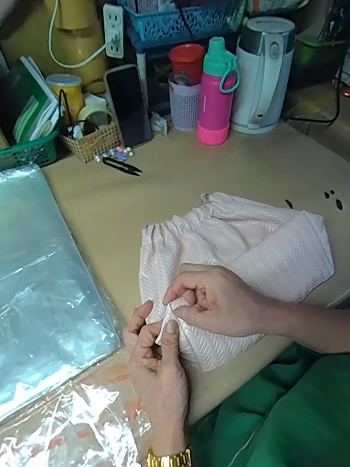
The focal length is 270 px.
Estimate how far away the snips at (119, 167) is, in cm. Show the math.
Opposite edges: (102, 157), (140, 173)
True size across the view ≈ 9.3 cm
Size in pixels = √((140 − 102)² + (173 − 157)²) = 41 px
Depth = focal length × true size / size in pixels = 270 × 9.3 / 41 = 61.2 cm
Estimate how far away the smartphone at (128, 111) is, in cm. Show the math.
Opposite edges: (119, 66), (136, 146)
True size across the view ≈ 18.7 cm
Size in pixels = √((136 − 119)² + (146 − 66)²) = 82 px
Depth = focal length × true size / size in pixels = 270 × 18.7 / 82 = 61.6 cm
